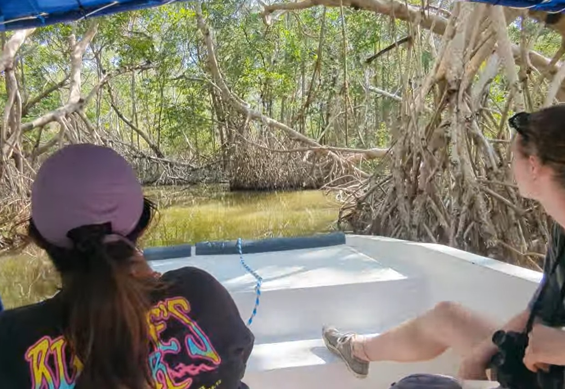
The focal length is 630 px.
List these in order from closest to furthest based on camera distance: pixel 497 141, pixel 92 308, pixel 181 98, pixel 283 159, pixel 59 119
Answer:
pixel 92 308 → pixel 497 141 → pixel 59 119 → pixel 283 159 → pixel 181 98

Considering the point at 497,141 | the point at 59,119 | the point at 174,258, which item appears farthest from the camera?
the point at 59,119

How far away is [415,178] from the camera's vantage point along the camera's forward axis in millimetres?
4070

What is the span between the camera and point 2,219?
566 centimetres

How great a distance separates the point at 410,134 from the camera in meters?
3.97

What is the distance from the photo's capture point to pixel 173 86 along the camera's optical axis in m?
11.8

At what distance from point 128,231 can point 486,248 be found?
10.4 ft

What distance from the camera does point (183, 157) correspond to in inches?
486

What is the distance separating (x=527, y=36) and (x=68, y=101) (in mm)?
4925

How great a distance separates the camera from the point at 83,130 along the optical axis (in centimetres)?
703

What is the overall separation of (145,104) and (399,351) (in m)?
12.6

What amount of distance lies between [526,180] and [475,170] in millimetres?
2790

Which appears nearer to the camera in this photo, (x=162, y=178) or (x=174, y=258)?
(x=174, y=258)

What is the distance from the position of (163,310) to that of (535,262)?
9.84 ft

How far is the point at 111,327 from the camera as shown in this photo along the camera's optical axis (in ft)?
2.06

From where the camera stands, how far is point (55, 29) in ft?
32.2

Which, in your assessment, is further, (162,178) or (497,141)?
(162,178)

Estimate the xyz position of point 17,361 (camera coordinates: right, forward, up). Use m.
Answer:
(-0.27, 0.65, -0.17)

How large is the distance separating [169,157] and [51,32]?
10.8 ft

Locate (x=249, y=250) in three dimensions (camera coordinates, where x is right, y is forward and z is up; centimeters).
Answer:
(-12, 238, -21)

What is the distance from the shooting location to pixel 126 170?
26.8 inches

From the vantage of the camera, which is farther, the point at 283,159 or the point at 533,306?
the point at 283,159

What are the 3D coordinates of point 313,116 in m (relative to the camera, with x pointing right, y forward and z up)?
(0.59, 11.95, 1.48)
